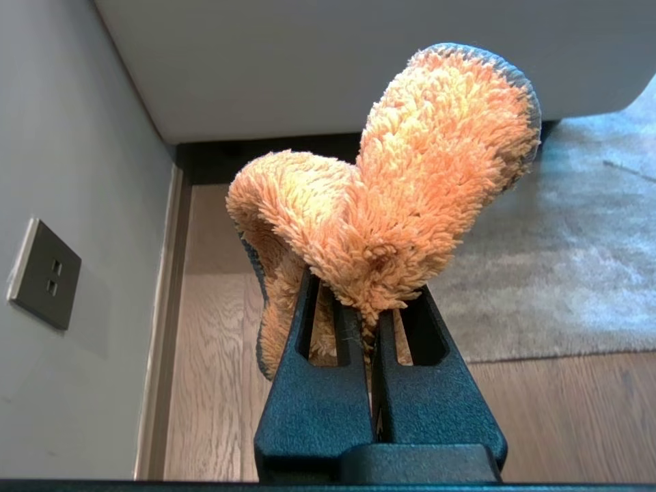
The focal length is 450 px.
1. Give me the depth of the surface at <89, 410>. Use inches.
19.5 inches.
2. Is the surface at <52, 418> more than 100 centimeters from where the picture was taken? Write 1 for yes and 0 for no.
0
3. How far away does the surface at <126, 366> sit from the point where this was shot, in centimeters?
The surface at <126, 366> sits about 59.4 centimeters away.
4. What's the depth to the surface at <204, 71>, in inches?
25.7 inches.
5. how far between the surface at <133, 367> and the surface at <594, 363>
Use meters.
Around 0.726 meters, point to point.
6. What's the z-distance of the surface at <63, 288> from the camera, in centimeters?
44.8 centimeters or so.
